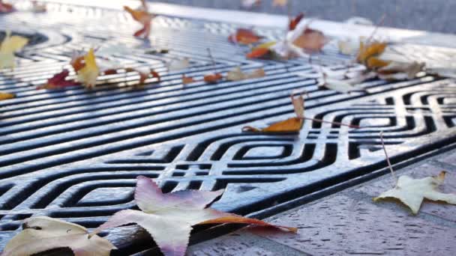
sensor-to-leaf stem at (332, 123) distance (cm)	94.1
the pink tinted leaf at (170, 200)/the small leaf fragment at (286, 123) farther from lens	small leaf fragment
